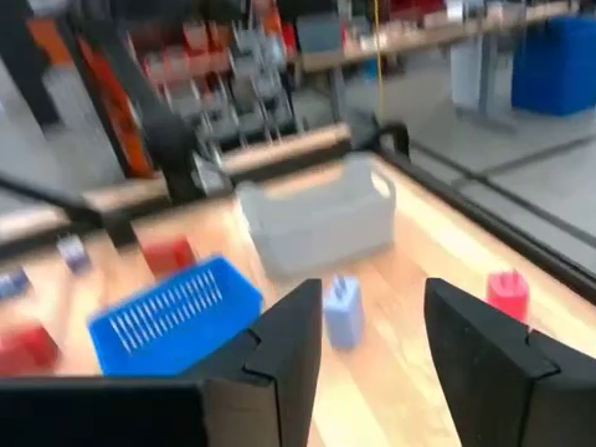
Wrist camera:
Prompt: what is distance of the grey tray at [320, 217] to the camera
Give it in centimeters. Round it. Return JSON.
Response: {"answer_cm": 47}

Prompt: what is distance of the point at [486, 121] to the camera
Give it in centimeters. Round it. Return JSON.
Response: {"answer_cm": 302}

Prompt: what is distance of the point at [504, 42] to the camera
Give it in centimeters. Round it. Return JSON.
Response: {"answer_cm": 309}

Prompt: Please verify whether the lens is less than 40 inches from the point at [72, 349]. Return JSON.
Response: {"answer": true}

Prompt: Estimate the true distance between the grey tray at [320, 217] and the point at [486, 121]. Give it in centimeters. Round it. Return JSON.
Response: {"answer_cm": 304}

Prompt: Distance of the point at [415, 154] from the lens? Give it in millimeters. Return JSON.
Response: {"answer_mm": 2768}

